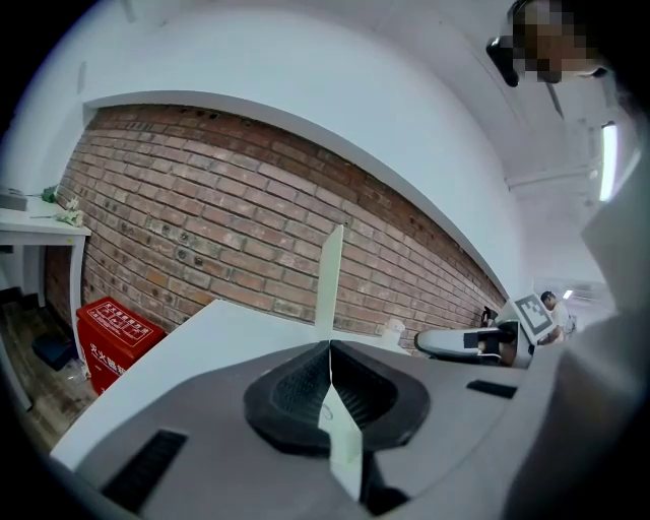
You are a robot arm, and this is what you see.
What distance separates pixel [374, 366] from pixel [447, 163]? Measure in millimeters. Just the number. 1061
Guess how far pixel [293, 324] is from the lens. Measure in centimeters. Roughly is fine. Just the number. 53
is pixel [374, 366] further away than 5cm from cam yes
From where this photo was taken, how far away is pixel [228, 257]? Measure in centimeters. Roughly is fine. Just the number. 48
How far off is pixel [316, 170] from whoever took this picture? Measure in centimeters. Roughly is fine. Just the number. 57
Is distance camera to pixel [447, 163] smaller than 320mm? no
